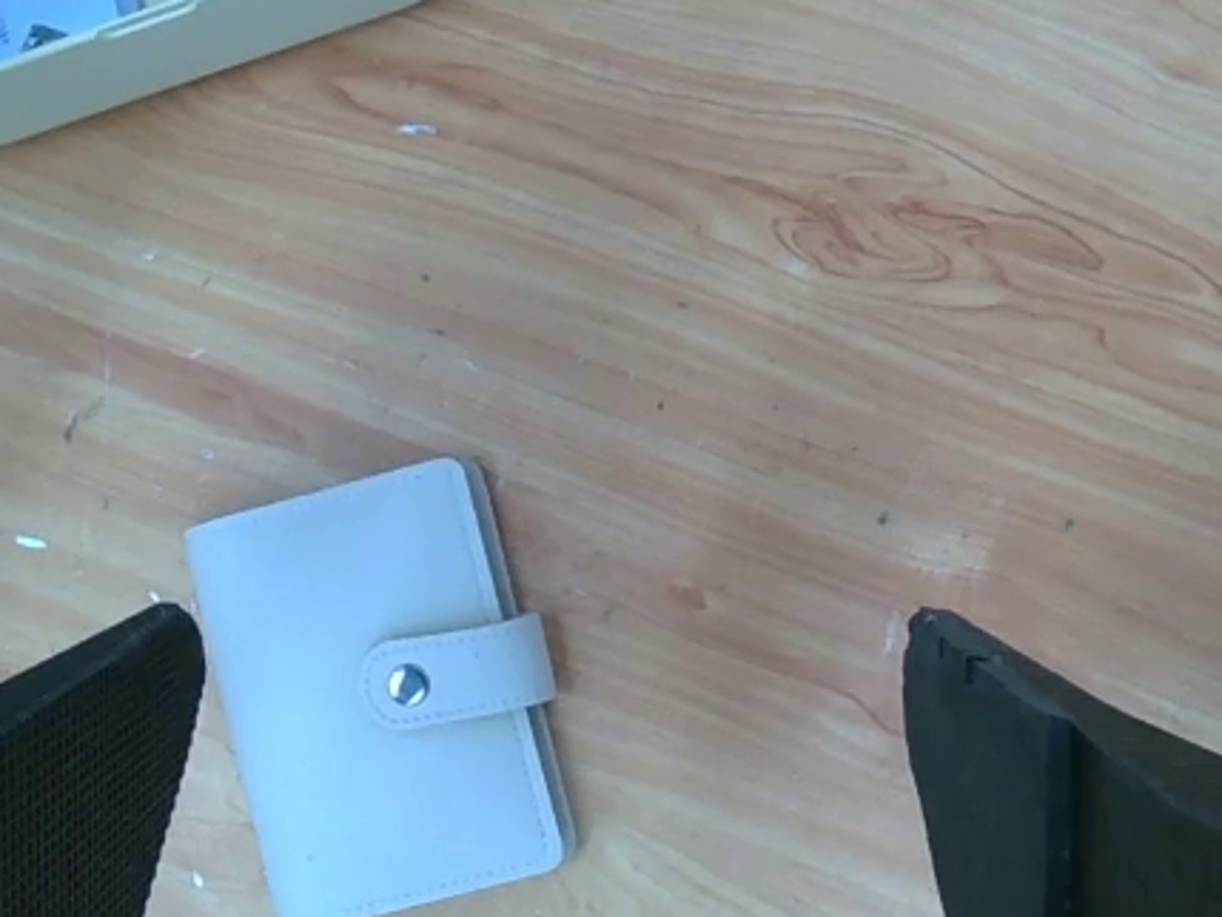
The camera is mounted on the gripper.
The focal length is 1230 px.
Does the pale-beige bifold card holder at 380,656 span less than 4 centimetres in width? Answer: No
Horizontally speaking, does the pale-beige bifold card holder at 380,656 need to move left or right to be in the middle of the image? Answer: right
